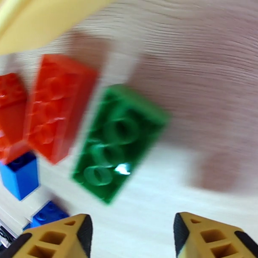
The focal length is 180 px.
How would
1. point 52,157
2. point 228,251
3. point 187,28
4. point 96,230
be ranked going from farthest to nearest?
point 96,230, point 52,157, point 187,28, point 228,251

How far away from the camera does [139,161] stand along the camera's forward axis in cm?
8.7

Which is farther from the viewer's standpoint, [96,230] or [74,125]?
[96,230]

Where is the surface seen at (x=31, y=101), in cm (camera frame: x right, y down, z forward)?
(-6.2, -1.7, 10.0)

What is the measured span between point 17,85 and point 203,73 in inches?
5.40

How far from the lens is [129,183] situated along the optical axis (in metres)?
0.118

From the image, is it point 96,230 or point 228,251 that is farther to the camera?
point 96,230

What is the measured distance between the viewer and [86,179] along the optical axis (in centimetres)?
10.3

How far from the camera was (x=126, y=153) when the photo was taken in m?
0.089

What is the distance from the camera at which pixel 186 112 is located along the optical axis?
9.1 centimetres

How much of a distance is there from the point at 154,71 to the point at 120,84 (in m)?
0.021

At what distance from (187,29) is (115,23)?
0.040 metres

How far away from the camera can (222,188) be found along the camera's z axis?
0.095m

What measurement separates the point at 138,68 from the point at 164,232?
0.120 m

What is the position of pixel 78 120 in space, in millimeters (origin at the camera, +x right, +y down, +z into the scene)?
(-32, -6, 111)

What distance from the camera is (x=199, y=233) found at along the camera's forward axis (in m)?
0.064

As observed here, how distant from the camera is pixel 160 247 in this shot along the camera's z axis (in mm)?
129
